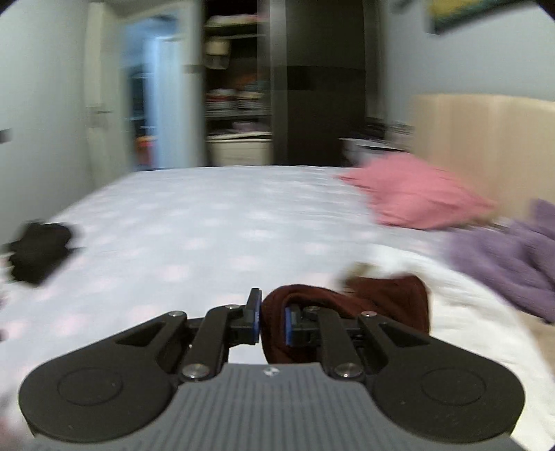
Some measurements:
Tell me how far into the scene the white cloth at (468, 312) sits, measured from the camera.
Around 12.0 inches
Check whether the camera can see a dark maroon garment. True or false?
True
Q: distance between point (236, 185) and point (238, 95)?
Around 68.3 inches
nearer the camera? point (471, 358) or point (407, 178)
Point (471, 358)
